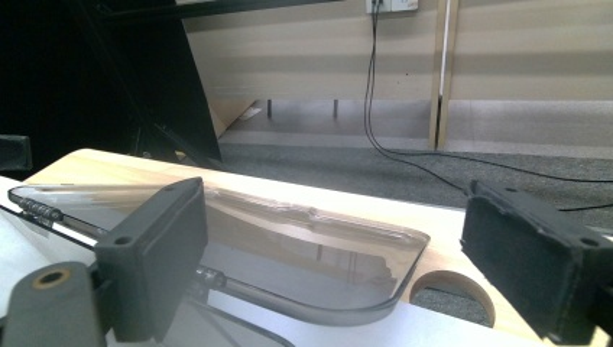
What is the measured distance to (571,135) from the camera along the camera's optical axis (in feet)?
4.241

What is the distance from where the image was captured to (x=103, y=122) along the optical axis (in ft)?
4.265

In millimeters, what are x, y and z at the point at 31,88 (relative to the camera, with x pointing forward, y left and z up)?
(1077, 949, 290)

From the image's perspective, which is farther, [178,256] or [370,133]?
[370,133]

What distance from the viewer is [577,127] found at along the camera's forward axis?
1316mm

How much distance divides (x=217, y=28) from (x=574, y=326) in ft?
4.995

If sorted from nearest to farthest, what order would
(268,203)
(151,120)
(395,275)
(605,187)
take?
(395,275) < (268,203) < (605,187) < (151,120)

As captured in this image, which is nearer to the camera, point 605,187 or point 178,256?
point 178,256

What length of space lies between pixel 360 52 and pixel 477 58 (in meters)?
0.410

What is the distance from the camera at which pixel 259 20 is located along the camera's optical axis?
127.4 cm

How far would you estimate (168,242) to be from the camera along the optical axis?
0.070m

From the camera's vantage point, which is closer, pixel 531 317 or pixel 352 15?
pixel 531 317

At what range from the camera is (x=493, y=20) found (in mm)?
1001

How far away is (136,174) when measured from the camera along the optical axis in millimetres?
398

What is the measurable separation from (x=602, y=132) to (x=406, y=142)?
2.504ft

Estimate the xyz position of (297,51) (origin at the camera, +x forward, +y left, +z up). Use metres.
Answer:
(1.300, 0.036, 0.504)

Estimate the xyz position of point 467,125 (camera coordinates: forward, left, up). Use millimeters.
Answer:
(1469, -760, 224)

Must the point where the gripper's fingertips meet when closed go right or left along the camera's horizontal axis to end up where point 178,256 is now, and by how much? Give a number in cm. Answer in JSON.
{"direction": "left", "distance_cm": 3.9}

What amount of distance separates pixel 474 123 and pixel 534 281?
5.262 ft

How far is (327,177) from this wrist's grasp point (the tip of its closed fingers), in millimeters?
1263

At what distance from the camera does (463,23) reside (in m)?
1.037

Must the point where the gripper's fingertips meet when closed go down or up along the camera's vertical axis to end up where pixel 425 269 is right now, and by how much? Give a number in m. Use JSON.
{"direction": "down", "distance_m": 0.063}

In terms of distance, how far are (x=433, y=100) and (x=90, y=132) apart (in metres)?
1.382

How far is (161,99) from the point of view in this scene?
1.311 metres

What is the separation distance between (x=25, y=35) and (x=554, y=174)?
191.2 centimetres

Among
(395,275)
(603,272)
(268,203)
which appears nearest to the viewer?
(603,272)

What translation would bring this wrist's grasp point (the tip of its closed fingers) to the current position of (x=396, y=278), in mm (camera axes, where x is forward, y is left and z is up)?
(97, -52, -64)
